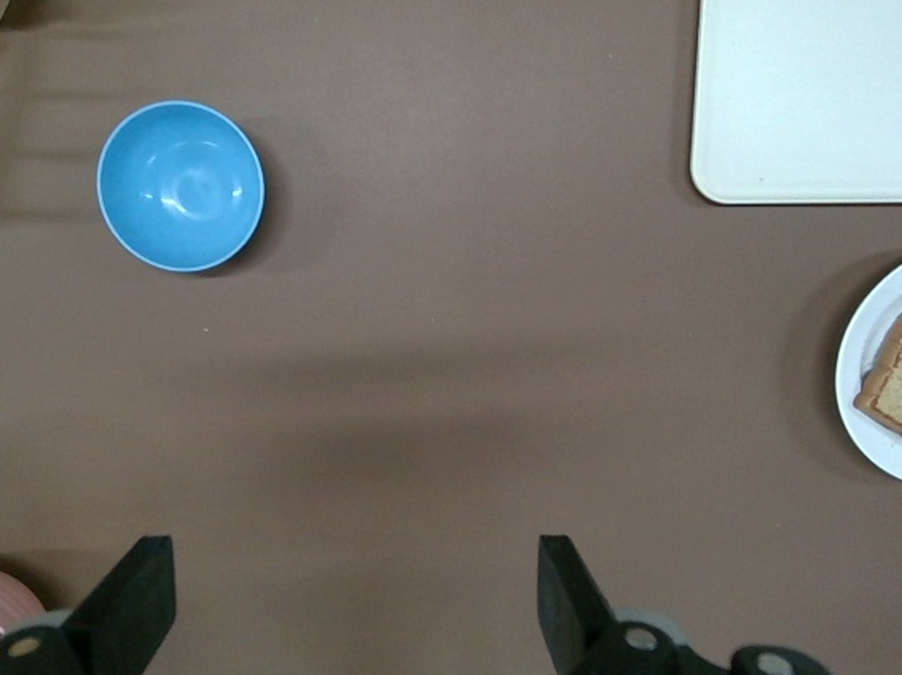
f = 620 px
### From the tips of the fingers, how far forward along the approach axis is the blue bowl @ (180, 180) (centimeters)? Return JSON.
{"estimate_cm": 37.4}

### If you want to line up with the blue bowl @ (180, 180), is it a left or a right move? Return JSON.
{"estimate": "left"}

